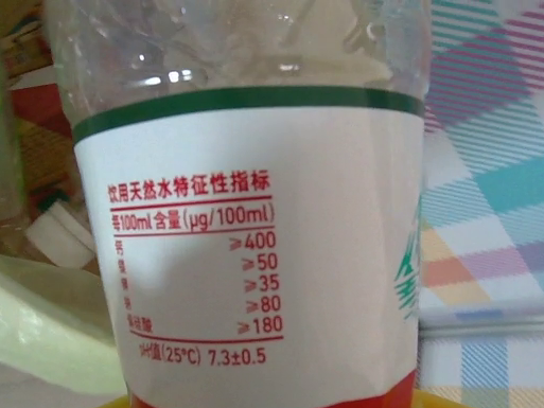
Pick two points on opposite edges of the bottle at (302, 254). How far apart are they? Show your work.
True size ≈ 5.1 cm
Opposite edges: (99, 254), (418, 254)
Apparent size = 418 - 99 = 319 px
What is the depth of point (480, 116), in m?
0.435
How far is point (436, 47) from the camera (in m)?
0.382
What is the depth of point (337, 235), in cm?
5.8
